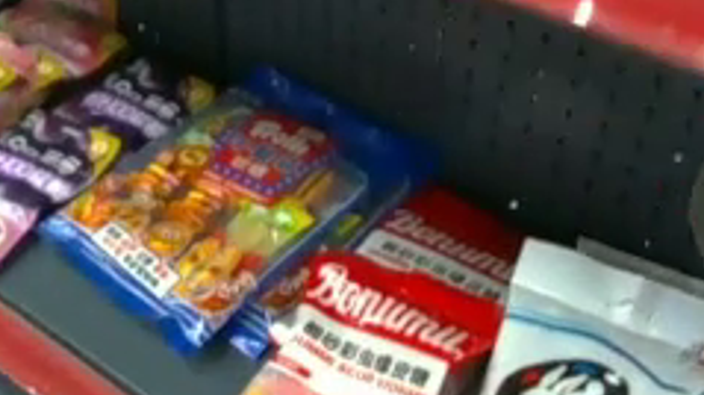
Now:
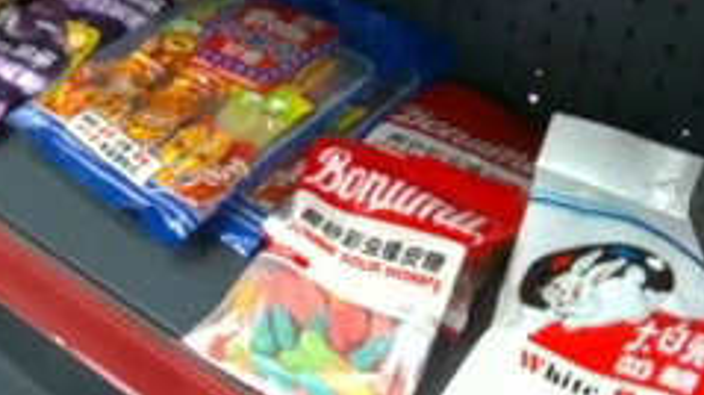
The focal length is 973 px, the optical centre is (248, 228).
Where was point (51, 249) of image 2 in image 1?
[81, 352]
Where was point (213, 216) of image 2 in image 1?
[225, 325]
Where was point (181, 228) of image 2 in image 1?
[197, 337]
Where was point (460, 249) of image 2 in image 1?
[443, 365]
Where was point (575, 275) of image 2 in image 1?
[543, 390]
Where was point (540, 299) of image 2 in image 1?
out of view
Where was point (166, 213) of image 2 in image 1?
[183, 323]
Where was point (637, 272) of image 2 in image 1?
[597, 387]
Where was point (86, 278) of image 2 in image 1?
[113, 380]
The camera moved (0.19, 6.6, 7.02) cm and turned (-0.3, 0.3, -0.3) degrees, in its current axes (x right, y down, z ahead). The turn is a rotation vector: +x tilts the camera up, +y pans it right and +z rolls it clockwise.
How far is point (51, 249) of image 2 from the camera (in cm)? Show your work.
In image 1: (81, 352)
Lens distortion: small
Without the rotation = (81, 352) rotated by (0.3, -0.3, 0.3) degrees = (75, 346)
Parallax in y = 346 - 249 = 97 px
Pixels from centre = 346 - 228 = 118 px
Depth = (focal length * move down - pixels from centre * move ahead) / parallax = (973 * 6.6 - 118 * 7.02) / 97 = (6421.8 - 828.36) / 97 = 5593.44 / 97 = 57.7 cm
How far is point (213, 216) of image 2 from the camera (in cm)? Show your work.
In image 1: (225, 325)
Lens distortion: small
Without the rotation = (225, 325) rotated by (0.3, -0.3, 0.3) degrees = (219, 320)
Parallax in y = 320 - 216 = 104 px
Pixels from centre = 320 - 228 = 92 px
Depth = (focal length * move down - pixels from centre * move ahead) / parallax = (973 * 6.6 - 92 * 7.02) / 104 = (6421.8 - 645.84) / 104 = 5775.96 / 104 = 55.5 cm
